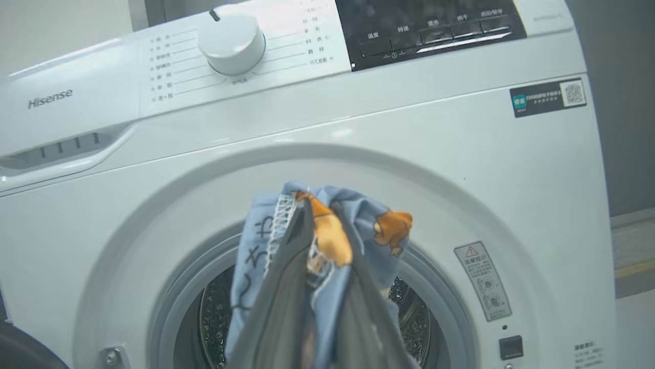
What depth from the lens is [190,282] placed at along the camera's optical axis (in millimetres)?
268

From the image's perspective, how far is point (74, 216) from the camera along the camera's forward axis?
0.244 m

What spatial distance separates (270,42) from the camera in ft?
0.726

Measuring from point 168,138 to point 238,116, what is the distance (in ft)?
0.232

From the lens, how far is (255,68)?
0.723 ft

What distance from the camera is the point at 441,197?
9.37 inches

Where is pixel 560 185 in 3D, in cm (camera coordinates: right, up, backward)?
(20.8, 1.1, -21.4)

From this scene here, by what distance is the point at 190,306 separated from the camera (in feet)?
0.899

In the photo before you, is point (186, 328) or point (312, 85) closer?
point (312, 85)

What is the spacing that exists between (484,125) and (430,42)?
0.283 feet

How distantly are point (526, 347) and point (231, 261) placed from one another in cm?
32.3

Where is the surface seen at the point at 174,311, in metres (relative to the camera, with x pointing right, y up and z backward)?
(-0.171, -0.127, -0.274)

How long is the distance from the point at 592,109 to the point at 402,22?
0.184 meters

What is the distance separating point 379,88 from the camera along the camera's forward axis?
21.5 cm

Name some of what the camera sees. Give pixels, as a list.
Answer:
- clothes (378, 225)

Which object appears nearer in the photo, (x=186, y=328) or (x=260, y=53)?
(x=260, y=53)

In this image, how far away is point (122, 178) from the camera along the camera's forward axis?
0.777 ft
